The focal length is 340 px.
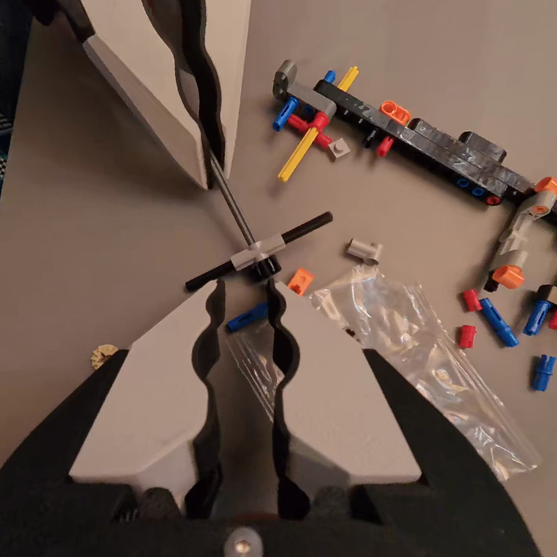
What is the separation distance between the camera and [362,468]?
63 millimetres

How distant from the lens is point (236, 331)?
0.15 metres

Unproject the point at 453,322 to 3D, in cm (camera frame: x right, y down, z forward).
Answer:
(7.8, 2.2, 16.2)

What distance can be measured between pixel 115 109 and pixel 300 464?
182 mm

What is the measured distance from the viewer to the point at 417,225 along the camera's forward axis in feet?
0.57

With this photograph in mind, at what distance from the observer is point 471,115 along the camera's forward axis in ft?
0.63

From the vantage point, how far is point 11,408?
12.9 cm

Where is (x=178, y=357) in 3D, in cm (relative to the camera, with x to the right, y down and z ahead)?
(-2.7, 2.2, 8.6)

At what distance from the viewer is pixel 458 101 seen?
19.3 centimetres

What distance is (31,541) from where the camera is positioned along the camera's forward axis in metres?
0.04

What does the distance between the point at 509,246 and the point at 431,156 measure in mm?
54

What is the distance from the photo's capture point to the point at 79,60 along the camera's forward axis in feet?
0.58

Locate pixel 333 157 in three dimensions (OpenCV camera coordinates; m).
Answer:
(0.025, -0.057, 0.177)

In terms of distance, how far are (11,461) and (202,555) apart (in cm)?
4.3

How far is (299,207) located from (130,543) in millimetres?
147

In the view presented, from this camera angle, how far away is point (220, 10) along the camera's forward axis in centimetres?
12.8
